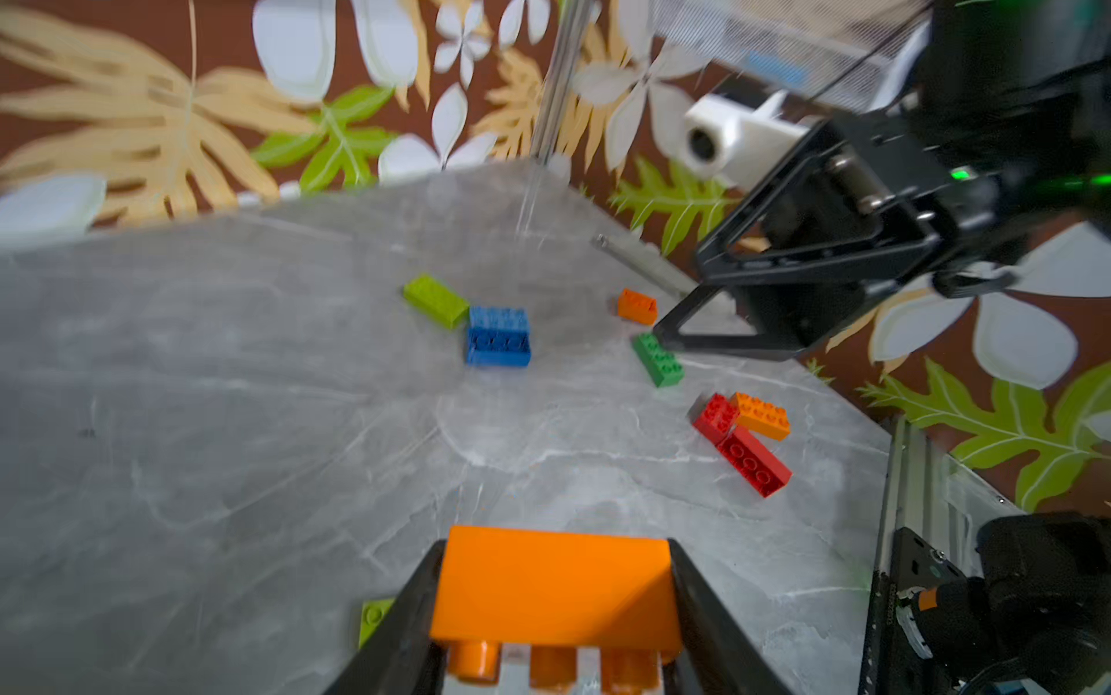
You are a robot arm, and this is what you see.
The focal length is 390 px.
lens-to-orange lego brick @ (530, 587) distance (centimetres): 7.7
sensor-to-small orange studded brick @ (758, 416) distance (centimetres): 44.4
